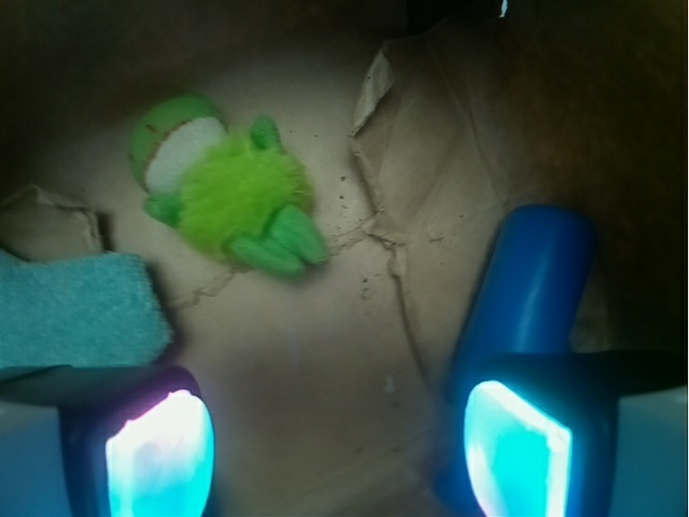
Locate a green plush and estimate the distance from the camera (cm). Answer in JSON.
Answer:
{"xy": [221, 194], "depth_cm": 10.8}

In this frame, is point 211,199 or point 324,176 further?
point 324,176

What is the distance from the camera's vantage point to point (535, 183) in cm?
13.8

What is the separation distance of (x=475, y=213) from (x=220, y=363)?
0.119 metres

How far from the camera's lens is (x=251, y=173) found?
0.110 m

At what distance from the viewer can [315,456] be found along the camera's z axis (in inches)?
5.31

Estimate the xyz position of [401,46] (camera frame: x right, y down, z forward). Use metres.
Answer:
(0.030, -0.087, 0.139)

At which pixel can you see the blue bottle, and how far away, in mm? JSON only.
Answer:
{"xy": [528, 292], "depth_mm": 121}

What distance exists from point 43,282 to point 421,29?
0.169 metres

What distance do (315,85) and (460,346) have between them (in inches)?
4.80

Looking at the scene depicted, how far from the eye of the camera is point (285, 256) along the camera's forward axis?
0.113 metres

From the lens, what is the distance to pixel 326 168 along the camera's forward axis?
14.7cm

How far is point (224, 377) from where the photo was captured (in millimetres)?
135

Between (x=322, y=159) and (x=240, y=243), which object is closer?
(x=240, y=243)

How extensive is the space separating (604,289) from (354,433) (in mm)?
111

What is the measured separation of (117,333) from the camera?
0.112 meters

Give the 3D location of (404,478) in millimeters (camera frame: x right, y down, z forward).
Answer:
(31, 85, 137)

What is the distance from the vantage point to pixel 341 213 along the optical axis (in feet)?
0.479
